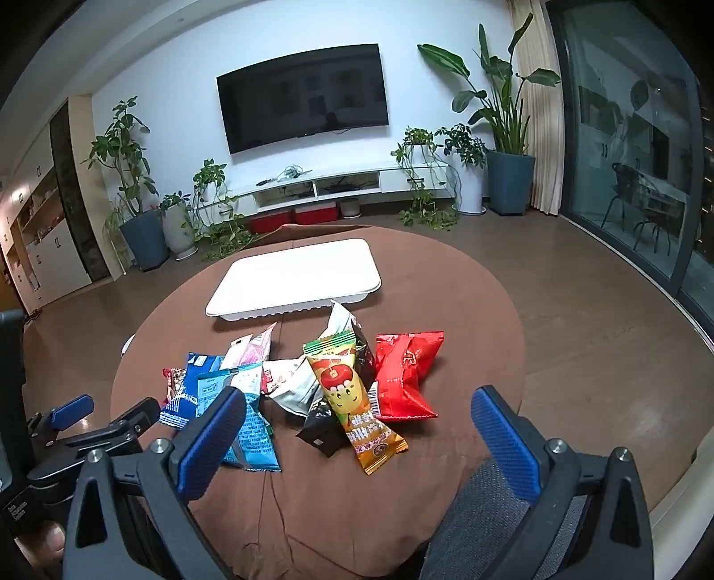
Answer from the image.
> Estimate the camera's range to the tray. Give it in metres. If something is missing from the image, reply "can't see it".
about 0.407 metres
> In terms of depth, which comes first from the camera: the orange packet at [352, 401] or pixel [281, 212]? If something is missing from the image, reply "can't see it".
the orange packet at [352, 401]
> Estimate how far from the lens pixel [172, 282] is. Give it in metres.
about 1.745 metres
> Distance from pixel [475, 343] to pixel [340, 98]? Give it in metres.
about 2.185 metres
> Pixel [254, 291] and the red packet at [404, 379]: distance? Give it in metres. If something is missing from the image, reply "can't see it".
about 0.312 metres
